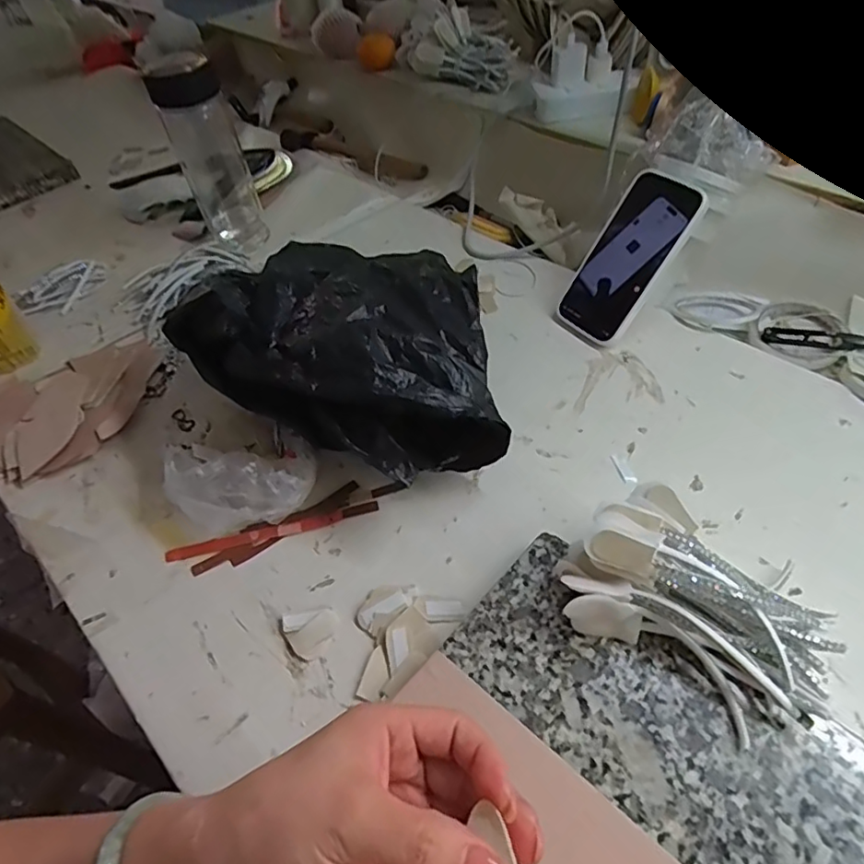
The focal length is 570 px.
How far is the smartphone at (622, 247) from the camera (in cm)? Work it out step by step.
Edge pixels: (679, 181), (578, 334)
True size parallel to the image plane ~ 18.6 cm
Size in pixels = sqrt((679 - 578)**2 + (334 - 181)**2) = 183 px
Distance from the camera = focal length * true size / size in pixels = 570 * 18.6 / 183 = 57.9 cm
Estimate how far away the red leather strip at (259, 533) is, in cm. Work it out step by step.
Edge pixels: (165, 558), (379, 507)
True size parallel to the image plane ~ 18.2 cm
Size in pixels = sqrt((379 - 165)**2 + (558 - 507)**2) = 220 px
Distance from the camera = focal length * true size / size in pixels = 570 * 18.2 / 220 = 47.2 cm
